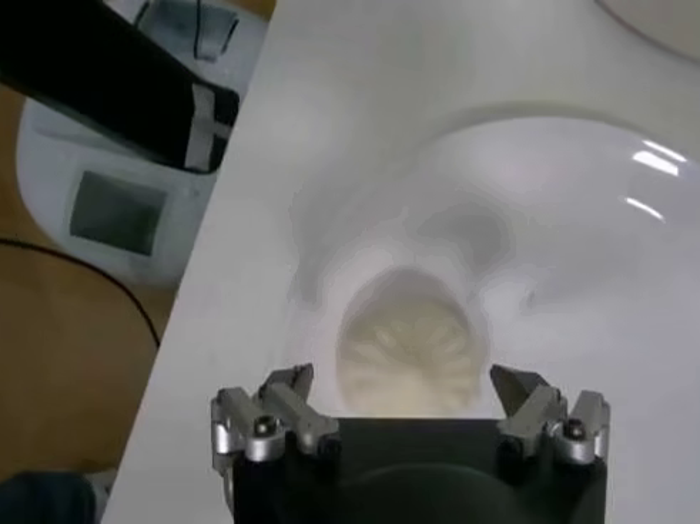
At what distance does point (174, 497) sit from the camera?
28.8 centimetres

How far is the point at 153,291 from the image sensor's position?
1039 millimetres

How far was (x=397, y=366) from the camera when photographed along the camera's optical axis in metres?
0.24

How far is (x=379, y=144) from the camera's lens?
1.029 feet

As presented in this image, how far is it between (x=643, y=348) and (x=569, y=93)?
6.82 inches

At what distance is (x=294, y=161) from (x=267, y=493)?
228 millimetres

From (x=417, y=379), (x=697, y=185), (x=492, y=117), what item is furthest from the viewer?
(x=492, y=117)

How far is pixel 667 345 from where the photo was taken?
0.880ft

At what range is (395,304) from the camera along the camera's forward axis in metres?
0.29

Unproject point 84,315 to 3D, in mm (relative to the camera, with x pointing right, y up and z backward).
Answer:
(-611, -124, -1117)

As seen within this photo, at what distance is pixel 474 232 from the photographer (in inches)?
11.28

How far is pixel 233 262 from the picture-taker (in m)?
0.31

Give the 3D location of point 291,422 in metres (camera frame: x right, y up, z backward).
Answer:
(-0.020, -0.055, -0.161)

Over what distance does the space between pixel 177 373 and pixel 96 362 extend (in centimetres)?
93.6

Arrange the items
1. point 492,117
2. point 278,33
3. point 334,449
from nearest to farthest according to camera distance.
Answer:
point 334,449, point 492,117, point 278,33

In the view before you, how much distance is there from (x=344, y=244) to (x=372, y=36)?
0.16 meters

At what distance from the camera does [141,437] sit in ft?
0.97

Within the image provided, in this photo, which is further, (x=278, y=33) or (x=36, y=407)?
(x=36, y=407)

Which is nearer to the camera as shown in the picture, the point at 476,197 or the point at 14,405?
the point at 476,197

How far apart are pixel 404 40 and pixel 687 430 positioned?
309 mm

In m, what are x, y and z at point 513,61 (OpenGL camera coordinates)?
(0.113, 0.138, -0.314)

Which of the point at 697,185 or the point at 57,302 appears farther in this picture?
the point at 57,302

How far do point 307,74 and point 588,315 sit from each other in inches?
9.65
